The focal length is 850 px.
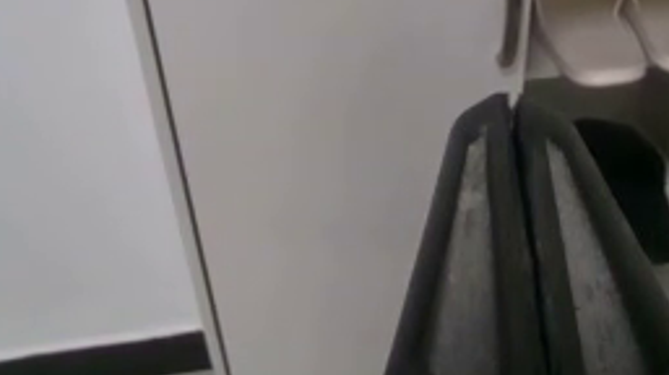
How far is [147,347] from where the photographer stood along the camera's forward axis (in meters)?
1.09

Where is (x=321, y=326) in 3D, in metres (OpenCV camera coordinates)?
(-0.008, 0.114, 0.711)

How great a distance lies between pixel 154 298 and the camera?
3.458 feet

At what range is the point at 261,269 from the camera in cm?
65.3

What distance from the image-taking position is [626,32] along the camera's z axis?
672 mm

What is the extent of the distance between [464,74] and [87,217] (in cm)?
53.6

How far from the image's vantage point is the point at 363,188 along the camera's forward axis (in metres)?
0.62

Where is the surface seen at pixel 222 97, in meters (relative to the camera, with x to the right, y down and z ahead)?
(-0.068, -0.056, 0.546)

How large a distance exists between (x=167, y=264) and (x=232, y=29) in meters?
0.55

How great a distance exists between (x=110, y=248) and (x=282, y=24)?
0.54 meters

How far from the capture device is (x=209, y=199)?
0.60 metres

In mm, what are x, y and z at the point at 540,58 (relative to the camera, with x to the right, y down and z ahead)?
(164, -102, 661)

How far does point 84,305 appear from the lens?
1.04 meters

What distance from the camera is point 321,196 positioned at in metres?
0.62

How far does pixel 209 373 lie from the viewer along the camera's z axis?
112.8 cm

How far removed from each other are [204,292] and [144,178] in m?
0.31
